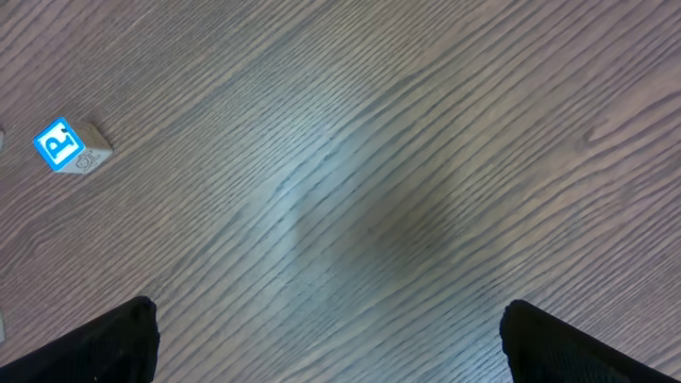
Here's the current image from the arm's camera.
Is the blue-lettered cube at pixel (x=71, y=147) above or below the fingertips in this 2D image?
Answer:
above
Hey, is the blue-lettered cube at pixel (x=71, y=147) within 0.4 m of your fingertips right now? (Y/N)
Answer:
Y
